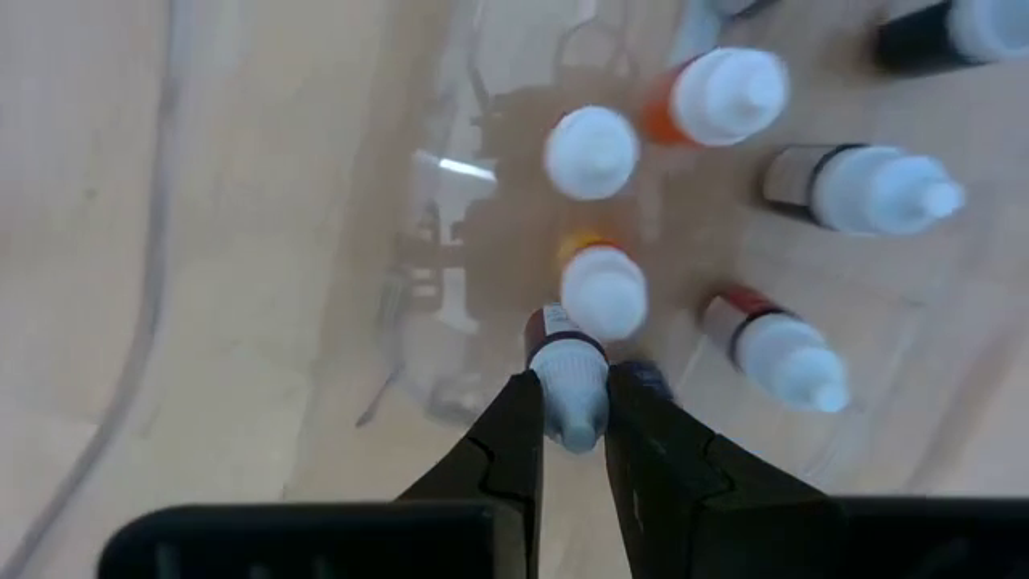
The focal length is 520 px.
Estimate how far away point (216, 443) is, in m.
0.160
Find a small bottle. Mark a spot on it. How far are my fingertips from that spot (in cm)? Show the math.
Where the fingertips would meet: pixel (567, 385), depth: about 11.0 cm
Small bottle: pixel (777, 348), depth: about 10.9 cm
Ahead = object depth - fingertip depth = 10.9 - 11.0 = -0.1 cm
Right of the fingertips: about 4.4 cm
Down from the fingertips: about -0.8 cm
Distance = sqrt(ahead^2 + right^2 + down^2) = sqrt((-0.1)^2 + 4.4^2 + (-0.8)^2) = 4.5 cm
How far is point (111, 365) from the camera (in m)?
0.154
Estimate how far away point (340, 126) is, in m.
0.131
